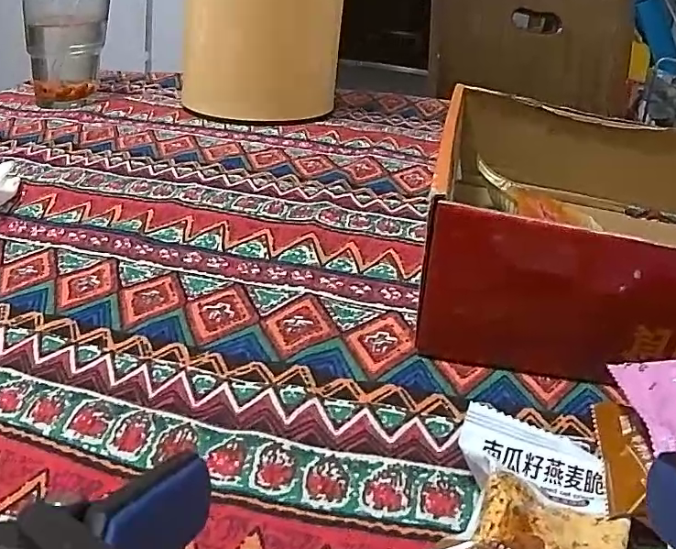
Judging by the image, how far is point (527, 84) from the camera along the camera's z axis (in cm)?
112.6

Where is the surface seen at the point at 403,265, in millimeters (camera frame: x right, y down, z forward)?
(34, -5, 354)

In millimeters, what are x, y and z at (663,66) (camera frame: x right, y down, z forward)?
(1156, -766, 2196)

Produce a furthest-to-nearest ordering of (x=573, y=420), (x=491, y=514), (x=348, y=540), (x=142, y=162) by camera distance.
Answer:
(x=142, y=162) > (x=573, y=420) > (x=348, y=540) > (x=491, y=514)

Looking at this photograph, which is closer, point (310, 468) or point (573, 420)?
point (310, 468)

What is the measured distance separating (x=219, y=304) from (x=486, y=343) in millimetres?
119

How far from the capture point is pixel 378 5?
4.534 m

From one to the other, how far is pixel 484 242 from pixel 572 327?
0.051 metres

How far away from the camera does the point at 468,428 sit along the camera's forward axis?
0.212m

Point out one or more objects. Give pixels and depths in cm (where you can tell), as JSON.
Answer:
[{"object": "bench", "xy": [92, 264], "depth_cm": 32.8}, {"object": "oat bar", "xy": [544, 510], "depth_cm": 18.0}, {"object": "glass", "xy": [66, 48]}]

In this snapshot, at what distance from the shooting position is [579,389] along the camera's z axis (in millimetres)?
267

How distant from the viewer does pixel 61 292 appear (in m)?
0.301

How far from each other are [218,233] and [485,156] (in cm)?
19.5

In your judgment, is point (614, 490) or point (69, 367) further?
point (69, 367)

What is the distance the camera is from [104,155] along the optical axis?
18.34 inches

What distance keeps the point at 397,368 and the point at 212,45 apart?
1.237 ft

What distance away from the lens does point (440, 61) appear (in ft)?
3.632

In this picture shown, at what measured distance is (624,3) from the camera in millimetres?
1111
